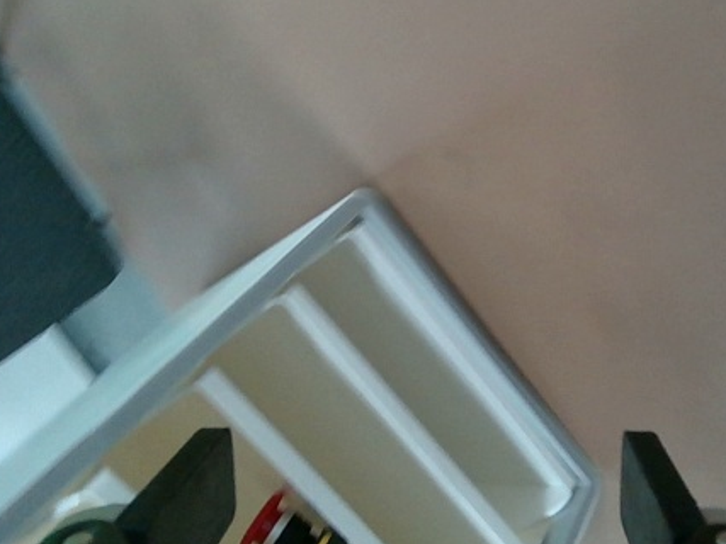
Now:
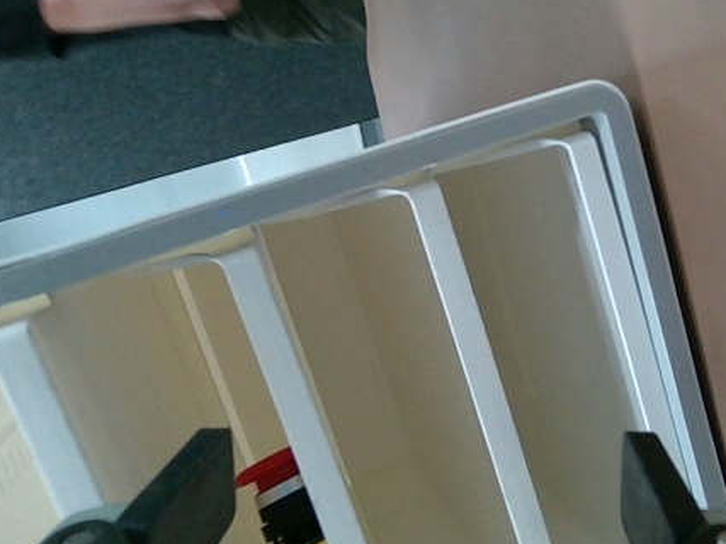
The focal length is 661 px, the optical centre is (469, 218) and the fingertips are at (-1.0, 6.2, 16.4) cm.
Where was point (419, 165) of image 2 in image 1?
[289, 274]
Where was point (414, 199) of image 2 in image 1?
[291, 301]
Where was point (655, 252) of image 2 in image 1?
[440, 283]
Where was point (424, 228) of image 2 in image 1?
[310, 319]
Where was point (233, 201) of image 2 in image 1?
[201, 335]
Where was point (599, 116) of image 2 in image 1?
[367, 210]
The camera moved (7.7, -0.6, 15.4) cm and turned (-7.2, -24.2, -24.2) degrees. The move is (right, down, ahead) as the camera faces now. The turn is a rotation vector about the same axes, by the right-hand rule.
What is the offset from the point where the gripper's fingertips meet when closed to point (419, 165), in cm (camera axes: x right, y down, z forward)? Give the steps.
In image 1: (289, 274)
Lens distortion: small
With the camera's turn undone = (289, 274) rotated by (7.2, 24.2, 24.2) degrees = (576, 173)
Parallax in x = 576 − 419 = 157 px
Pixels from centre = 576 − 469 = 107 px
Depth = (focal length × move right − pixels from centre × move ahead) ÷ parallax = (661 × 7.7 − 107 × 15.4) ÷ 157 = (5089.7 − 1647.8) ÷ 157 = 3441.9 ÷ 157 = 21.9 cm
Right of the camera = (x − centre x) × depth ÷ focal length = (419 − 469) × 21.9 ÷ 661 = -1.7 cm
Down from the camera = (y − centre y) × depth ÷ focal length = (165 − 218) × 21.9 ÷ 661 = -1.8 cm
From the fingertips = (right, down, depth) − fingertips = (-1.7, -1.8, 21.9) − (-1.0, 6.2, 16.4) = (-0.7, -8.0, 5.5) cm
Would closing now pinch that exact spot? no
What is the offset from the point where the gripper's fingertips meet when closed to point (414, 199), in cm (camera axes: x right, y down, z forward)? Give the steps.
In image 1: (291, 301)
Lens distortion: small
With the camera's turn undone = (291, 301) rotated by (7.2, 24.2, 24.2) degrees = (567, 198)
Parallax in x = 567 − 414 = 153 px
Pixels from centre = 567 − 469 = 98 px
Depth = (focal length × move right − pixels from centre × move ahead) ÷ parallax = (661 × 7.7 − 98 × 15.4) ÷ 153 = (5089.7 − 1509.2) ÷ 153 = 3580.5 ÷ 153 = 23.4 cm
Right of the camera = (x − centre x) × depth ÷ focal length = (414 − 469) × 23.4 ÷ 661 = -1.9 cm
Down from the camera = (y − centre y) × depth ÷ focal length = (199 − 218) × 23.4 ÷ 661 = -0.7 cm
From the fingertips = (right, down, depth) − fingertips = (-1.9, -0.7, 23.4) − (-1.0, 6.2, 16.4) = (-0.9, -6.9, 7.0) cm
Would closing now pinch that exact spot? no
